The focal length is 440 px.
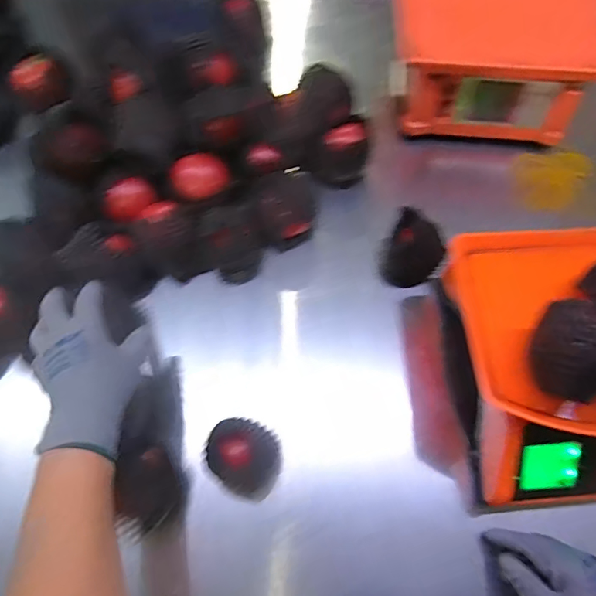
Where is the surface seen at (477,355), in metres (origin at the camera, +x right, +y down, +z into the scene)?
(0.172, 0.057, 0.410)

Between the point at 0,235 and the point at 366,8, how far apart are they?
0.706m

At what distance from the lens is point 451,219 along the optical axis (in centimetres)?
75.3

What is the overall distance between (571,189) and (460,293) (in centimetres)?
38.8

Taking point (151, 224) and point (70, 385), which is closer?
point (70, 385)

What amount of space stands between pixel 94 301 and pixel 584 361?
0.450m

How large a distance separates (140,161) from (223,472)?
1.250 feet

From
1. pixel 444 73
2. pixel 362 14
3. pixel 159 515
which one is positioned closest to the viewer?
pixel 159 515

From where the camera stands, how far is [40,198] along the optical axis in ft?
1.891

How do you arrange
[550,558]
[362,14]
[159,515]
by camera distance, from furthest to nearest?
1. [362,14]
2. [159,515]
3. [550,558]

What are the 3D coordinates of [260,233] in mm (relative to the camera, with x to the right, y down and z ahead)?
(-51, -84, 622)

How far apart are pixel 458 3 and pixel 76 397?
0.836m

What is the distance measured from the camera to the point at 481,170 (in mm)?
730

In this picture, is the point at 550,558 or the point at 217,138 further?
the point at 217,138

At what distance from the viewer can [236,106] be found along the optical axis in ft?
1.905

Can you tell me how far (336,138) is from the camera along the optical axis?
61.2 cm

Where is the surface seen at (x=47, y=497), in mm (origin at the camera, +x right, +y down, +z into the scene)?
(-183, 147, 308)

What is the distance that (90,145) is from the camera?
0.568 metres

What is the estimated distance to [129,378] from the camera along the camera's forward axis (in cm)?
42.4

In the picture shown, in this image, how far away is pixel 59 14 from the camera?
0.849 metres

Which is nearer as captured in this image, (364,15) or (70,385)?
(70,385)

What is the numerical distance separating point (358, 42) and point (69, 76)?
495mm

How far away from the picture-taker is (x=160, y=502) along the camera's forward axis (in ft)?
1.514
